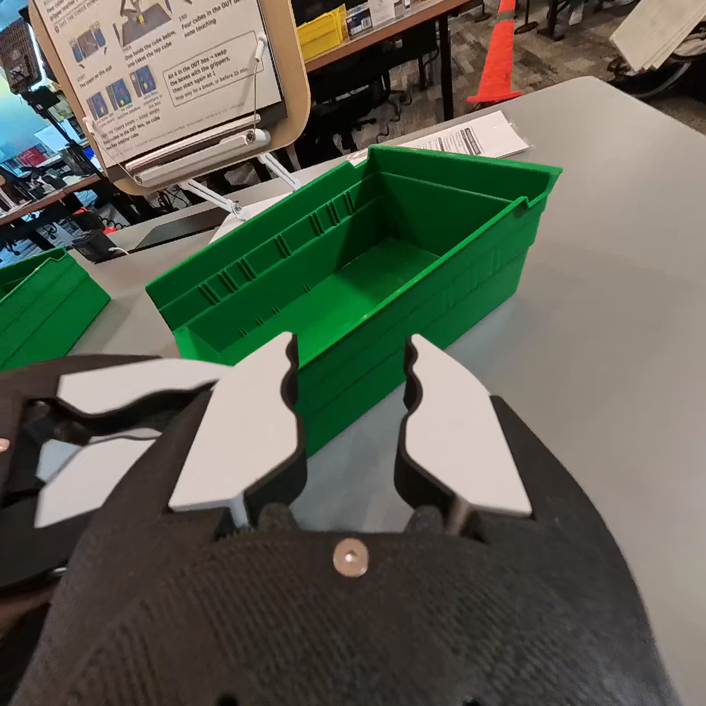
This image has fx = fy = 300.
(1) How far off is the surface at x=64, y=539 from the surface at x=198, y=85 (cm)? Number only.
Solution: 46.5
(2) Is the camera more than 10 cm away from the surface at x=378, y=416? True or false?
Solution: true
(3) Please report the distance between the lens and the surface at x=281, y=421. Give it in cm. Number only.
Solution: 8.2
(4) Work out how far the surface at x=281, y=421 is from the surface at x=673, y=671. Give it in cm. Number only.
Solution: 19.6
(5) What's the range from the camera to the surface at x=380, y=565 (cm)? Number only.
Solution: 5.0
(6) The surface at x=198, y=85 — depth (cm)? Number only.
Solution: 35.2
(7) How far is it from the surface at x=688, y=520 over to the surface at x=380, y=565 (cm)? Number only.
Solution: 19.7
